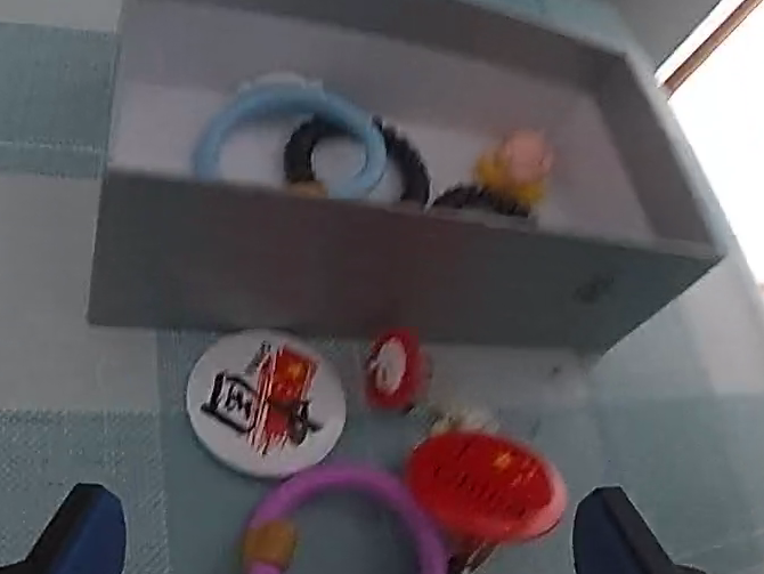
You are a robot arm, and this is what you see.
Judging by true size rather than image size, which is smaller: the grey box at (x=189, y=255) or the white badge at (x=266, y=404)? The white badge.
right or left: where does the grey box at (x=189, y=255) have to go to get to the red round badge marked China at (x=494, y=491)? Right.
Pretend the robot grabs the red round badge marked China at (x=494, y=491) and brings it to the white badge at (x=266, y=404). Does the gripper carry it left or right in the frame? Left.
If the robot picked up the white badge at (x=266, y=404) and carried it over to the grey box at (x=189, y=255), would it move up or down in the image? Up.
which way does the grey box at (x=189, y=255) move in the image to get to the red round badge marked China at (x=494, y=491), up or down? Down.
